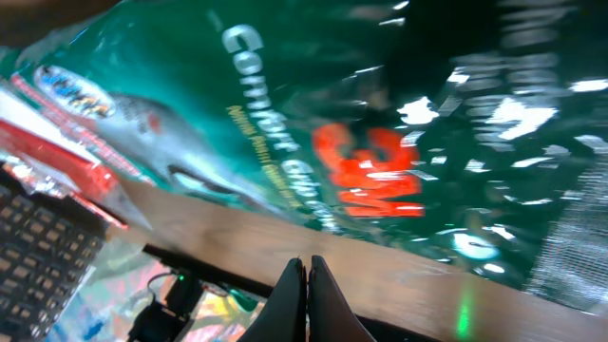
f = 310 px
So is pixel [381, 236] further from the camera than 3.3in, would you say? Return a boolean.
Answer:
True
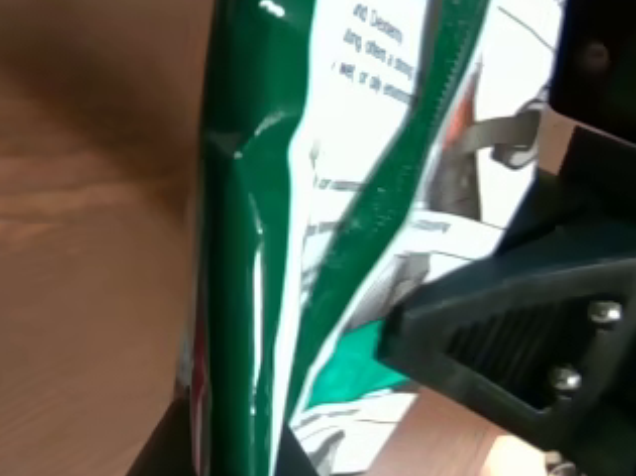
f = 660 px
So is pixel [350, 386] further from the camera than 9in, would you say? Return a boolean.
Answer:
False
